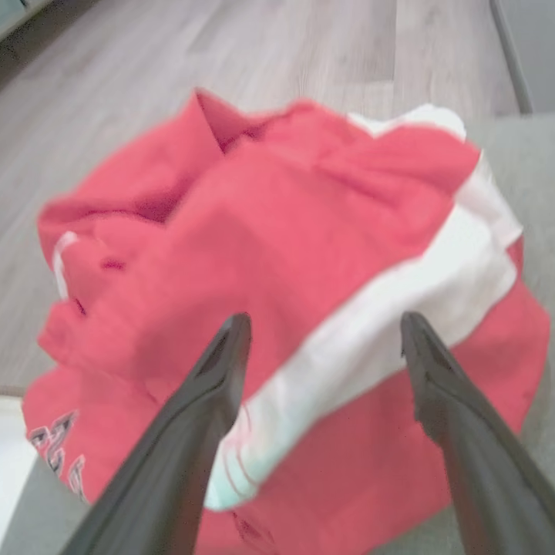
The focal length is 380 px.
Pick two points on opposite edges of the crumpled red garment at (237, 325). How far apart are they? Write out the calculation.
Real size ≈ 21.8 cm
Endpoints: (49, 313), (547, 345)
Size in pixels = √((547 - 49)² + (345 - 313)²) = 499 px
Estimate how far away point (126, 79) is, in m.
1.253
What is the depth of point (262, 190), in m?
0.123
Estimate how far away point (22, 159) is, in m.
1.088
